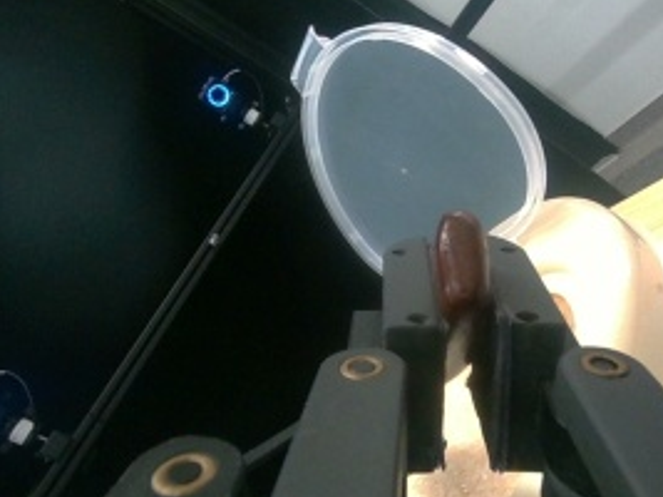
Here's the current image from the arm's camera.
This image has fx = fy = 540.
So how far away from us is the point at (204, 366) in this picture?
approx. 1.23 meters

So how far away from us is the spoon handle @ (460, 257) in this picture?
approx. 0.09 meters

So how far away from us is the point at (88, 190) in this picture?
approx. 1.27 meters

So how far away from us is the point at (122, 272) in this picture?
approx. 1.24 meters

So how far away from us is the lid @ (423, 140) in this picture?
approx. 0.25 meters

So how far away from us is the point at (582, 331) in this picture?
approx. 0.17 meters

